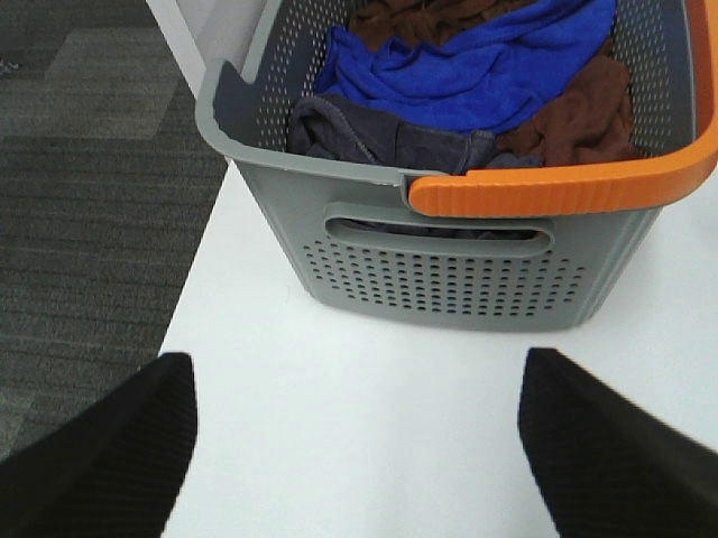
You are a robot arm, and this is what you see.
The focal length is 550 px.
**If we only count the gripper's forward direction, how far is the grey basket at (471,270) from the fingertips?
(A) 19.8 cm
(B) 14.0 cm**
(A)

